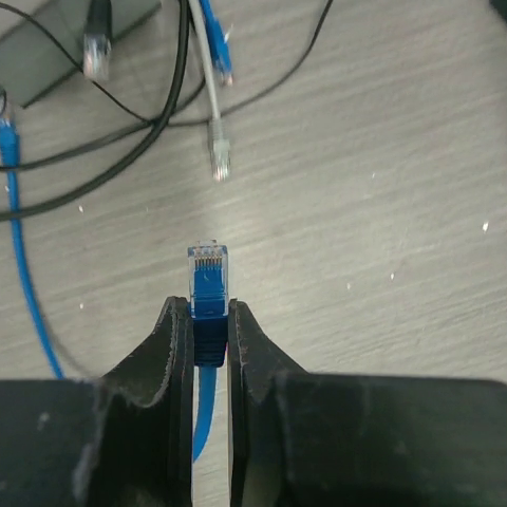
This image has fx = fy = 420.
If x runs from the photo's left edge rightward, is the blue plug at pixel (207, 277)'s x minus the small dark power brick at pixel (55, 48)'s x negative?
1: no
2: yes
Answer: 1
If a second camera were placed far out along the first camera's view direction, facing back at it, which object would it see as more distant, the small dark power brick at pixel (55, 48) or the blue plug at pixel (207, 277)?
1: the small dark power brick
2: the blue plug
Answer: 2
If the gripper were directly over the small dark power brick at pixel (55, 48) but should be over the blue plug at pixel (207, 277), which way should it shift to correct the error, right or left?
1: right
2: left
Answer: 1
Compared with the blue plug at pixel (207, 277), does the small dark power brick at pixel (55, 48) have more room between it and the photo's bottom edge?
1: yes
2: no
Answer: 1
Suppose the small dark power brick at pixel (55, 48) and the blue plug at pixel (207, 277) were shifted, keeping their distances from the camera, so it looked straight through both. Which would be in front, the blue plug at pixel (207, 277) or the small dark power brick at pixel (55, 48)?
1: the blue plug
2: the small dark power brick
Answer: 1
